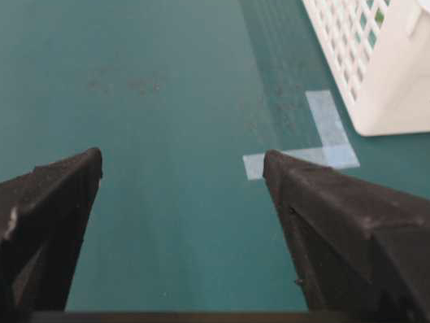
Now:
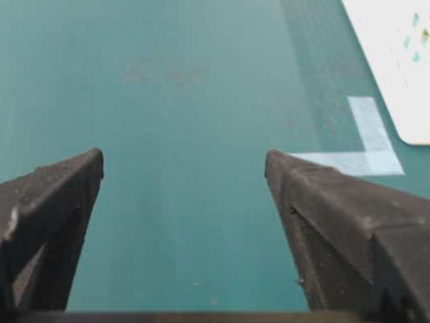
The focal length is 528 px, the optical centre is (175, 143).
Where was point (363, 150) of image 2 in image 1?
[321, 145]
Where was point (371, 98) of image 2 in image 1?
[328, 91]
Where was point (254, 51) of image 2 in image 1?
[213, 52]
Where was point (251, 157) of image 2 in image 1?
[214, 162]
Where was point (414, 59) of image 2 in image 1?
[363, 56]
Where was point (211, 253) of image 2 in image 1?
[180, 261]
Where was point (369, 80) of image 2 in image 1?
[325, 73]
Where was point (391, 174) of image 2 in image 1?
[348, 167]
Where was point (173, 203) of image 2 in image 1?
[141, 215]
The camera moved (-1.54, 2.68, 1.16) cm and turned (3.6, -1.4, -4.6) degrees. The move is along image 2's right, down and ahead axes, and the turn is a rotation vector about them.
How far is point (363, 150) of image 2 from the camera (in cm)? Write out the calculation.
Same point in image 1: (321, 145)
Lens distortion: small
With the camera's turn undone = (321, 145) rotated by (-3.6, 1.4, 4.6) degrees = (333, 191)
Shift in y = 191 − 150 = 41 px
Pixels from centre = 191 − 143 = 48 px
Depth = (focal length × move down − pixels from centre × move ahead) ÷ shift = (528 × 2.68 − 48 × 1.16) ÷ 41 = (1415.04 − 55.68) ÷ 41 = 1359.36 ÷ 41 = 33.2 cm
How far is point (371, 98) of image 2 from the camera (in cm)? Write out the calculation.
Same point in image 1: (328, 91)
Lens distortion: small
With the camera's turn undone = (328, 91) rotated by (-3.6, 1.4, 4.6) degrees = (344, 137)
Shift in y = 137 − 98 = 39 px
Pixels from centre = 137 − 143 = -6 px
Depth = (focal length × move down − pixels from centre × move ahead) ÷ shift = (528 × 2.68 − (-6) × 1.16) ÷ 39 = (1415.04 − (-6.96)) ÷ 39 = 1422 ÷ 39 = 36.5 cm
